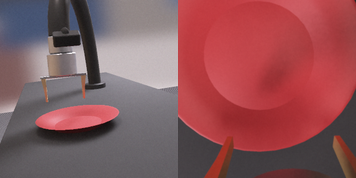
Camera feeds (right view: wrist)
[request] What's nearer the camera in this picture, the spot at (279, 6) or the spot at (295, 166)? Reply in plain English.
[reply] The spot at (279, 6) is closer.
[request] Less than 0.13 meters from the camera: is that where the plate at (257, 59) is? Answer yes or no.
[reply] no
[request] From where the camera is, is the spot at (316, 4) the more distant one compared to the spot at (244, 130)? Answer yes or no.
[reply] no
